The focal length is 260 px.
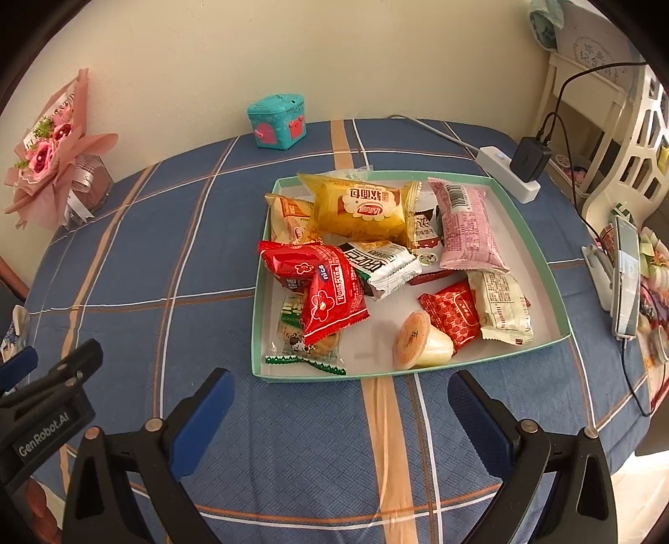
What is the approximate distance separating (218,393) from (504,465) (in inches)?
4.06

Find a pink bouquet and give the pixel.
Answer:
(50, 155)

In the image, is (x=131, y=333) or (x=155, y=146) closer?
(x=131, y=333)

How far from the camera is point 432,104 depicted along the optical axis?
401 millimetres

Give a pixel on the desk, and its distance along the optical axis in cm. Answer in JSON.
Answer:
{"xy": [293, 452], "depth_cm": 16.9}

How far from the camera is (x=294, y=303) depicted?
20.7 centimetres

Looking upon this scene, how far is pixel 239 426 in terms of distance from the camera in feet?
0.59

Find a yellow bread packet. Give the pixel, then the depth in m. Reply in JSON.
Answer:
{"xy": [360, 207], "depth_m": 0.189}

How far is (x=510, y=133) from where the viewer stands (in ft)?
1.43

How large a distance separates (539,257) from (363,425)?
250mm

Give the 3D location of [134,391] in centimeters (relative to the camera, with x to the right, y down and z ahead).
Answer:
(-21.2, 10.0, 19.0)

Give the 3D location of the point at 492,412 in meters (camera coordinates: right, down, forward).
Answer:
(0.052, 0.040, 0.069)

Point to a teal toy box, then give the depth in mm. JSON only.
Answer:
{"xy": [278, 121], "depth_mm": 327}

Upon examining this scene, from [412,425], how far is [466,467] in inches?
2.46

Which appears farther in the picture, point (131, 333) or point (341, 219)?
point (131, 333)

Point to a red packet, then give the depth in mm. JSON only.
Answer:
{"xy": [330, 293], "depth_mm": 170}

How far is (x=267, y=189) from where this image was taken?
1.036 feet

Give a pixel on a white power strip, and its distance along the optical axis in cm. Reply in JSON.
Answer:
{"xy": [508, 172], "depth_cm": 29.6}

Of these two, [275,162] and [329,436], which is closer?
[329,436]

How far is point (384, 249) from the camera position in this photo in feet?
0.69

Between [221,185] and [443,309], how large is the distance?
0.34m

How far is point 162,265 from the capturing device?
26.8 cm

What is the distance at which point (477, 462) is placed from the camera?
15.4cm
